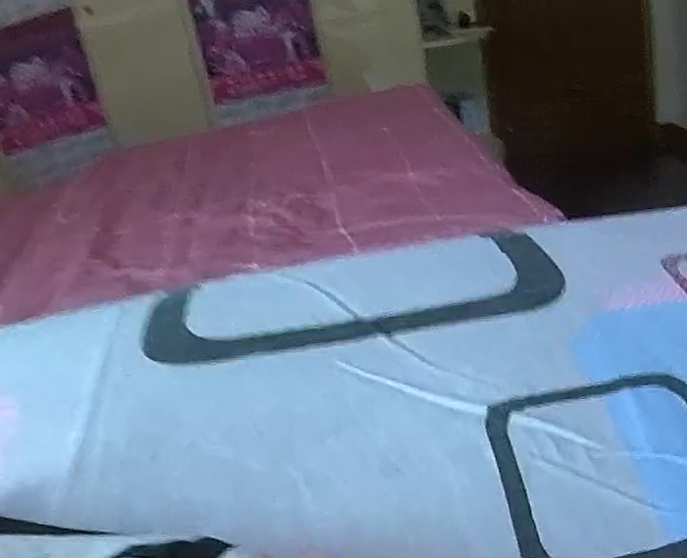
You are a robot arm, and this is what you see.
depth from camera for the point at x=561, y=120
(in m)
Estimated at 3.038 m.
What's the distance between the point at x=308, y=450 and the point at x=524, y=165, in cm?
Roughly 269.2 cm in a straight line.
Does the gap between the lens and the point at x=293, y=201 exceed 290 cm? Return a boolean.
False
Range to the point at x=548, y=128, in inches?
119.3 in from the camera.
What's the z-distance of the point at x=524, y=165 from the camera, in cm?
285.4 cm, roughly.
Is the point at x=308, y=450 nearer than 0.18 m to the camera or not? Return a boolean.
False
